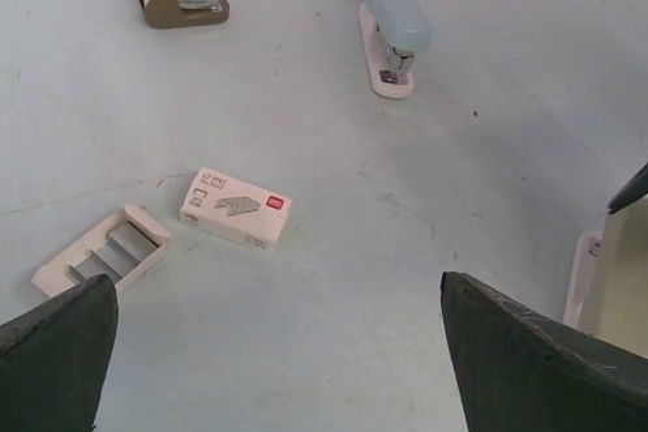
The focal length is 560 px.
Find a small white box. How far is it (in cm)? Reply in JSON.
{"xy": [230, 206], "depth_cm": 29.9}
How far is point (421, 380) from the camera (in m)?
0.276
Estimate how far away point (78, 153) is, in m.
0.329
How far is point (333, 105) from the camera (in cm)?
38.7
